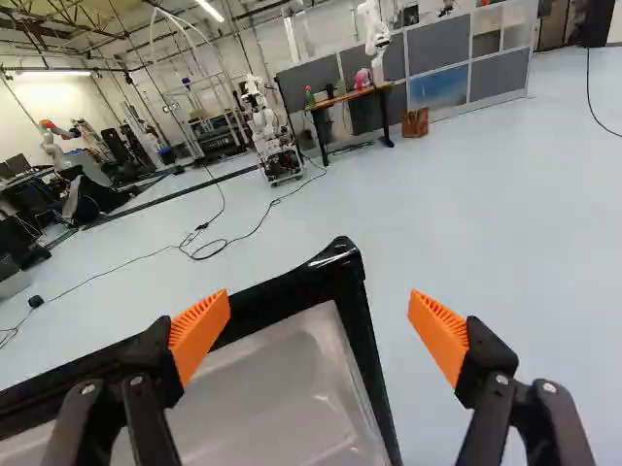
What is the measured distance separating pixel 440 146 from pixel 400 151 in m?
0.44

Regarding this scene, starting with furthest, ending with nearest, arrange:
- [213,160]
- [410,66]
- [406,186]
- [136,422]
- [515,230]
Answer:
[213,160]
[410,66]
[406,186]
[515,230]
[136,422]

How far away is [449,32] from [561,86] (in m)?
2.13

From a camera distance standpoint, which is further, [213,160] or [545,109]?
[213,160]

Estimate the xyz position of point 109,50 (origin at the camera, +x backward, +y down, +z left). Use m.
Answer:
(-6.069, -5.296, 5.804)

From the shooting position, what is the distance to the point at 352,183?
2.44m

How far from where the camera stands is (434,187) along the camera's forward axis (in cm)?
191.6

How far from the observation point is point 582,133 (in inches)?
80.71

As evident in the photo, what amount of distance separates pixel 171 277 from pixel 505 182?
2.67 m

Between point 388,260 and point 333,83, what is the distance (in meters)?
2.81

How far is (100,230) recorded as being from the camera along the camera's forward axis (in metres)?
3.44

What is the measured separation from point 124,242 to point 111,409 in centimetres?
349.2

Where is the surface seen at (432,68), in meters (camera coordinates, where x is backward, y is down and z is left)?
(-3.129, -2.402, -1.533)

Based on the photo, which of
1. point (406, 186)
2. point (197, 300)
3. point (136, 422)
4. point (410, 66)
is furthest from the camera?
point (410, 66)

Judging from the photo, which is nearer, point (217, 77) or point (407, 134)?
point (407, 134)

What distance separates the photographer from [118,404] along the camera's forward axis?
0.10 metres

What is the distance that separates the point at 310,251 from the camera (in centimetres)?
163.0

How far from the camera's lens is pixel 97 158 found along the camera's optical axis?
20.477ft

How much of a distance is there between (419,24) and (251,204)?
311.1 centimetres

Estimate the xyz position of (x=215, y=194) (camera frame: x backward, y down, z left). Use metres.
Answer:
(-3.381, -0.715, 1.543)

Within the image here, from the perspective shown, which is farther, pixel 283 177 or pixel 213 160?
pixel 213 160

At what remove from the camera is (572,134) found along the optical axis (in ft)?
6.86

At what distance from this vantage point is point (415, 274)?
1218 mm
